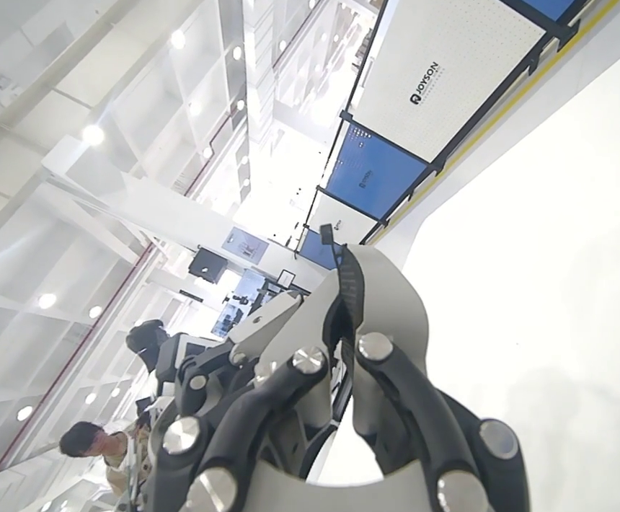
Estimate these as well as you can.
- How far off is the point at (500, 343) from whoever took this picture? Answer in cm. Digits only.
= 27.7
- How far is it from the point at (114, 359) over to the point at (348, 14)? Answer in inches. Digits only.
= 373.6
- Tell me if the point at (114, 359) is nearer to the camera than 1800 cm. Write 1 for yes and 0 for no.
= 1
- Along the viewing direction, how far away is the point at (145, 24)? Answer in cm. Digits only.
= 547.5
